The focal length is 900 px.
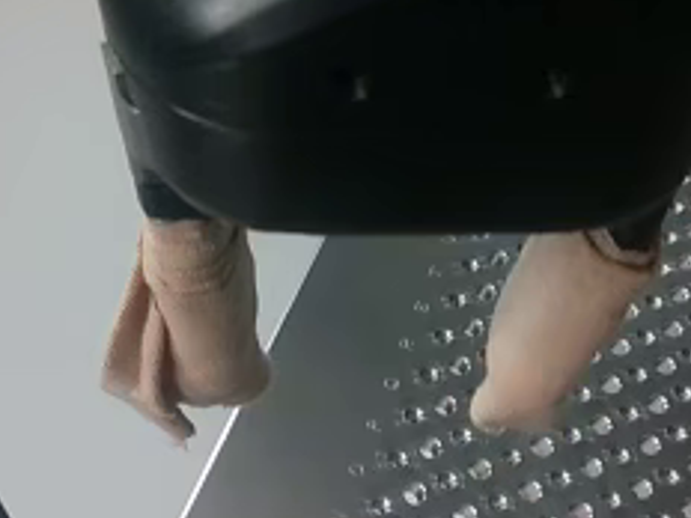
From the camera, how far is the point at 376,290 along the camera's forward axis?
1.244 ft

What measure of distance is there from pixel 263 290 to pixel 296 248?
2.6 cm

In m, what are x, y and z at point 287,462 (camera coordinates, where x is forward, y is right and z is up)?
(0.327, -0.021, -0.075)

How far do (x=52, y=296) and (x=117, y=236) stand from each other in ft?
0.127

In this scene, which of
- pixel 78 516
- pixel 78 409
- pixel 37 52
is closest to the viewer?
pixel 78 516

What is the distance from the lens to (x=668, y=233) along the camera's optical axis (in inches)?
16.86

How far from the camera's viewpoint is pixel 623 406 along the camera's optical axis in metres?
0.368

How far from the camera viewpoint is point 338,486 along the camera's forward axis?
1.067ft

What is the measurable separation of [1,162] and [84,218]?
4.7 cm

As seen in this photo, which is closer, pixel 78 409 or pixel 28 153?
pixel 78 409

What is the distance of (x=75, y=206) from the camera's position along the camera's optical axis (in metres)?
0.382

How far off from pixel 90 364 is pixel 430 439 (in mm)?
133

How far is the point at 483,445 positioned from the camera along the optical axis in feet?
1.134

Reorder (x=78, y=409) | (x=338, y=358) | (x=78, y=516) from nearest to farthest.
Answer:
1. (x=78, y=516)
2. (x=78, y=409)
3. (x=338, y=358)

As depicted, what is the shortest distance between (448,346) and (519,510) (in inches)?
2.82

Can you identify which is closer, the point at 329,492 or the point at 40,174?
the point at 329,492

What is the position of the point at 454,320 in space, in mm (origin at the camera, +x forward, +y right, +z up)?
(377, 45, -26)

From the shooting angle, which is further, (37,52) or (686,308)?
(37,52)

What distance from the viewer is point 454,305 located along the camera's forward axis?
1.256 feet

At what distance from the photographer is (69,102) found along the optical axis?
414 millimetres

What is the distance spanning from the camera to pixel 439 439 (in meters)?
0.344

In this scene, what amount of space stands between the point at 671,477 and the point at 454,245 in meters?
0.130

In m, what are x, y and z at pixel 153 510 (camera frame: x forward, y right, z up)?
(0.313, -0.068, -0.089)
